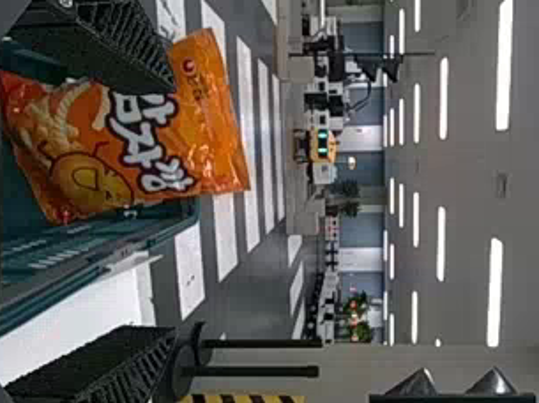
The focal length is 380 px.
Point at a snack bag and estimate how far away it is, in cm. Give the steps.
Location: (117, 151)
Endpoints: (15, 152), (232, 108)
Apparent size = sqrt((232 - 15)**2 + (152 - 108)**2) = 221 px
Real size ~ 21.7 cm
Depth = focal length * real size / apparent size = 380 * 21.7 / 221 = 37.3 cm
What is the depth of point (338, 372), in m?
2.71
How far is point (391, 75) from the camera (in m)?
6.06
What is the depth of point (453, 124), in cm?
567.8
